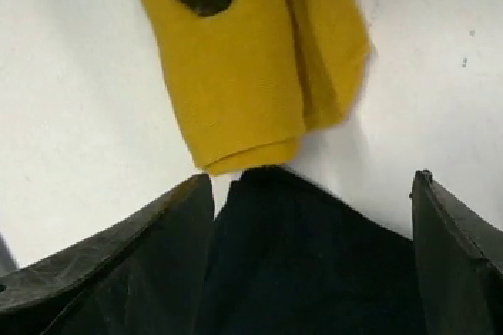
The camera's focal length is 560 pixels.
In the left-right direction, the black sock located at [318, 294] is displaced from the claw by 1 mm to the right.
